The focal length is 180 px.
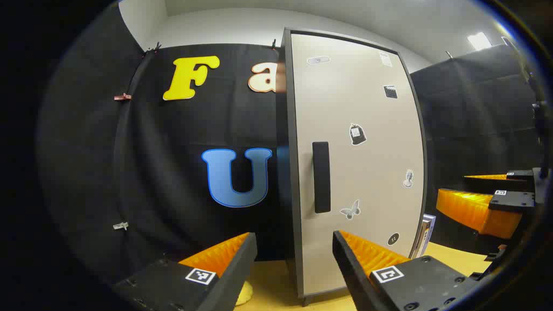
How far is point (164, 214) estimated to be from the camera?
2.216 ft

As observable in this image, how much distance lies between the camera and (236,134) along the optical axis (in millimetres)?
809

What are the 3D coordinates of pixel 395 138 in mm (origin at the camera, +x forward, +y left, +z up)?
(352, -291, 46)

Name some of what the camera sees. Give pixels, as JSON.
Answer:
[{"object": "pale yellow round coaster", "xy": [243, 293]}]

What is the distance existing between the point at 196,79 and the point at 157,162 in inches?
20.67

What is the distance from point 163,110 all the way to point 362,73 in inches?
34.73

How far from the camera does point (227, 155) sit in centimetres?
78.5

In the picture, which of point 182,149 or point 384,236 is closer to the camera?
point 384,236

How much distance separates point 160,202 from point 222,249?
30.87 inches

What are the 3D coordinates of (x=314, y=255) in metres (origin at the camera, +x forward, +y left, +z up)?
(0.337, -0.082, -0.266)

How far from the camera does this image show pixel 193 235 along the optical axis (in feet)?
2.29

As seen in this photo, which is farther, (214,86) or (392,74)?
(214,86)

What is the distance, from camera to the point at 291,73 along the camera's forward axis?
0.35 meters

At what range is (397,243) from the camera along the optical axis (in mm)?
342

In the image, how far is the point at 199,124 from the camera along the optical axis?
76.9 cm

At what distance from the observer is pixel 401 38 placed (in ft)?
3.65

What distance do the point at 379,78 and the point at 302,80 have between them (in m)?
0.22

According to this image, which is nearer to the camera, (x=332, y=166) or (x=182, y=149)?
(x=332, y=166)
